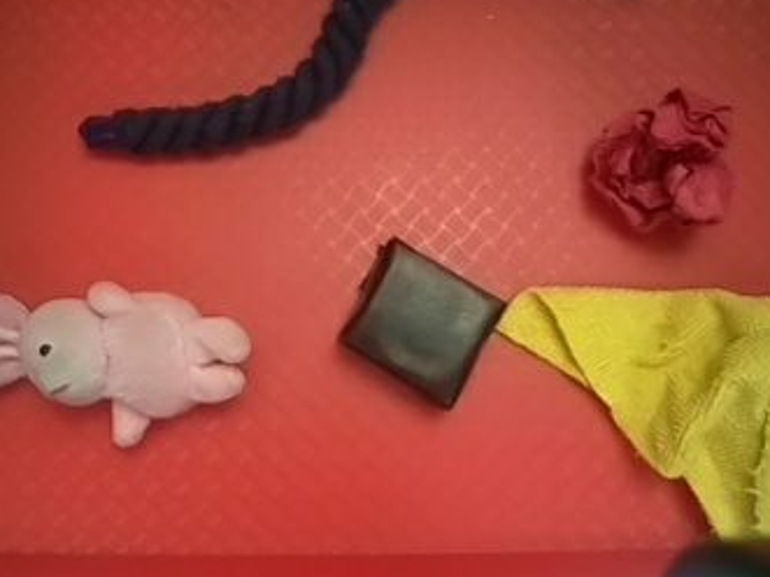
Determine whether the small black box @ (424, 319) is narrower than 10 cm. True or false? true
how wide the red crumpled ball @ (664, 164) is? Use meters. Somewhere near 0.045 m.
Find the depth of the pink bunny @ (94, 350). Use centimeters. Roughly 24.1 cm.
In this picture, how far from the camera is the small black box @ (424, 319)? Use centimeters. 24.8 cm or so.
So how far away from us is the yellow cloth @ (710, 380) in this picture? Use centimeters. About 26.2 cm.
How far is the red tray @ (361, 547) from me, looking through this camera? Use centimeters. It's roughly 26.4 cm from the lens.
